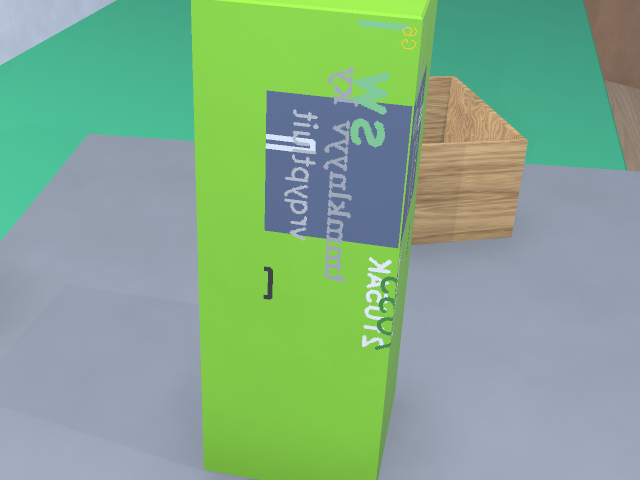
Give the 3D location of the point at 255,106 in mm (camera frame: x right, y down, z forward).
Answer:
(-21, -43, 282)

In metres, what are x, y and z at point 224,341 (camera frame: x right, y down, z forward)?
(-0.036, 0.039, 0.330)

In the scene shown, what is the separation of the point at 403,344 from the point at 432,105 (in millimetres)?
243

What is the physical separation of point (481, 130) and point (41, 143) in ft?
1.084

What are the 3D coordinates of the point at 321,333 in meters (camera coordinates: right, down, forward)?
(0.001, 0.034, 0.320)

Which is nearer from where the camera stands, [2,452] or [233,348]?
[233,348]

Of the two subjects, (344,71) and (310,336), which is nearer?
(344,71)

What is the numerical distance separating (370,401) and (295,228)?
77 mm

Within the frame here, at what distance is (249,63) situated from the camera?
10.85 inches

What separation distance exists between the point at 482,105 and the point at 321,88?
0.326 meters

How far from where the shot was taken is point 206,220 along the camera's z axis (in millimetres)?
306

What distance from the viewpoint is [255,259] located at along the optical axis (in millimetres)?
310

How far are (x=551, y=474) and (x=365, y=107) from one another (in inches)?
7.57

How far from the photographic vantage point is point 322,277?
12.13 inches

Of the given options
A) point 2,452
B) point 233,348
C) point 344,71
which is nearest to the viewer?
point 344,71

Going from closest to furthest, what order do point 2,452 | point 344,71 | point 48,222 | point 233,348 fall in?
point 344,71
point 233,348
point 2,452
point 48,222

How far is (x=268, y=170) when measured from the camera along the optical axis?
0.959 ft

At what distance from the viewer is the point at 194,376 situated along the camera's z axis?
420 millimetres

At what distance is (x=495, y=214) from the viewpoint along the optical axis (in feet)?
1.799

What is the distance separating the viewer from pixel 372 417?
0.333 meters

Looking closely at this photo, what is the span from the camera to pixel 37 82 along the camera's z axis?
2.562 ft

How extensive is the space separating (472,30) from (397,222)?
0.763m

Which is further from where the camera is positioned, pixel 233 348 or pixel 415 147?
pixel 233 348
